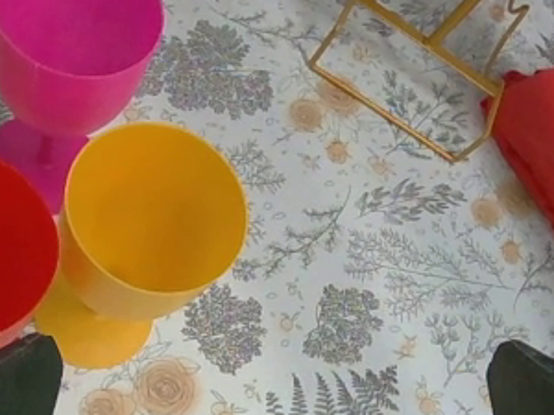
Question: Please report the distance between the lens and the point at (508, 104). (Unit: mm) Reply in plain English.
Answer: In camera coordinates, the point at (508, 104) has a depth of 655 mm.

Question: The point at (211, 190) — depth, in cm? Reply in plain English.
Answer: The camera sees the point at (211, 190) at a depth of 35 cm.

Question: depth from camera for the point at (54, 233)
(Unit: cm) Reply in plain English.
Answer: From where the picture was taken, the point at (54, 233) is about 29 cm away.

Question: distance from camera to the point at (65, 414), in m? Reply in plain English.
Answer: In this image, the depth of the point at (65, 414) is roughly 0.42 m.

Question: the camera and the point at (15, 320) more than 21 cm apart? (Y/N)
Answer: Y

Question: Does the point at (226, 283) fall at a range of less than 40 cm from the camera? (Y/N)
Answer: N

